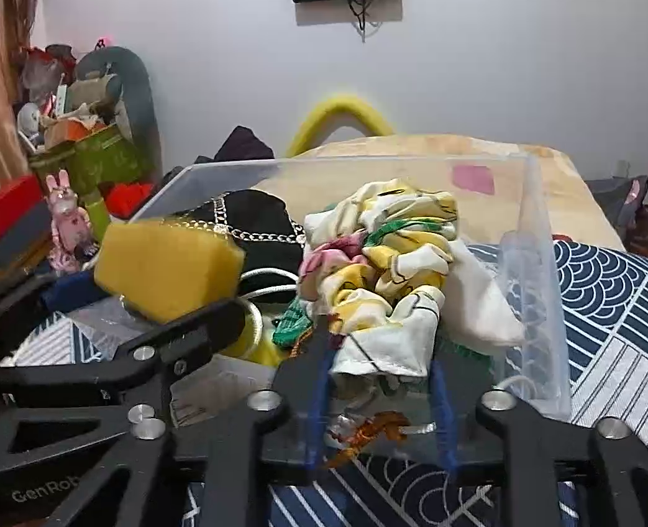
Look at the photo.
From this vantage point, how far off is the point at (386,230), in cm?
12.7 centimetres

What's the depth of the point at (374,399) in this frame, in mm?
99 millimetres

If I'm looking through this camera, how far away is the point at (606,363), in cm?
15.8 centimetres

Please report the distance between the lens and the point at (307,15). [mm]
1263 millimetres

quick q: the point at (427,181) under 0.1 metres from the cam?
no

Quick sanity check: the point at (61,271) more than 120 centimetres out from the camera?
no

